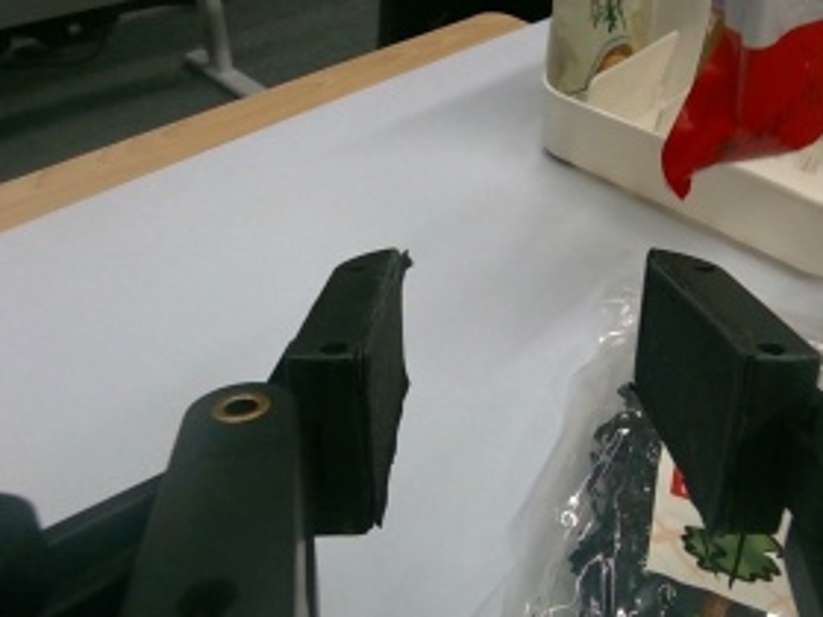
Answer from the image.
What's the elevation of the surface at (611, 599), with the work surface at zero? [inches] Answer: 1.0
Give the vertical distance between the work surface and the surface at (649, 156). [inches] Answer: 1.4
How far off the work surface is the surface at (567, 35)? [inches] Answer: 3.1
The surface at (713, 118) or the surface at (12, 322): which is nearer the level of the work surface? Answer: surface at (12, 322)
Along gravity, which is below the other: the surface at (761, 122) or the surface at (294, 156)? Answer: surface at (294, 156)
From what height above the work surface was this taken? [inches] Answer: 9.1
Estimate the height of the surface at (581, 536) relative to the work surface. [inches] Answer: 0.8
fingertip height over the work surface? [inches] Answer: 6.2
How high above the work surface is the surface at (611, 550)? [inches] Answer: 1.0
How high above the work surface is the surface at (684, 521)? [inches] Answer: 1.1
